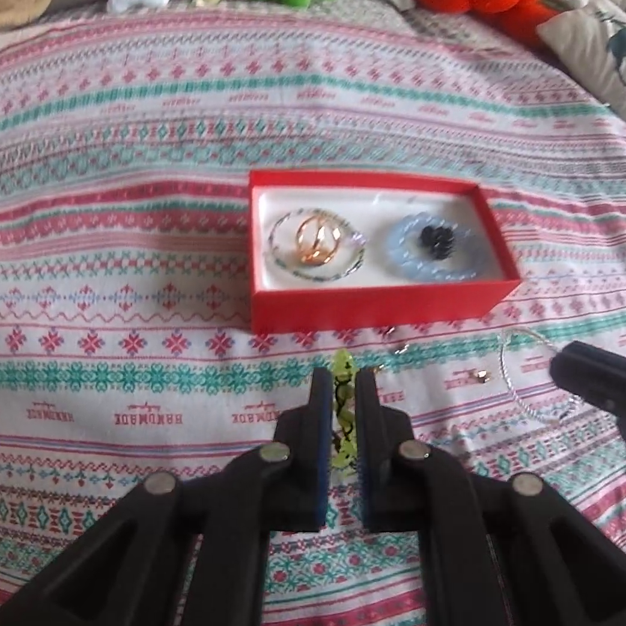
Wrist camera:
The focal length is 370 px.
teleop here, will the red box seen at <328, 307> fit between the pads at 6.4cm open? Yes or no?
No.
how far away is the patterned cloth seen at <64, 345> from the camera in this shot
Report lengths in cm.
18.2cm.
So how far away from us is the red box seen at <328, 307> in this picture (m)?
0.216m.
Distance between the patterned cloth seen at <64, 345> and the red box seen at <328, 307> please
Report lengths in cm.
17.0cm.
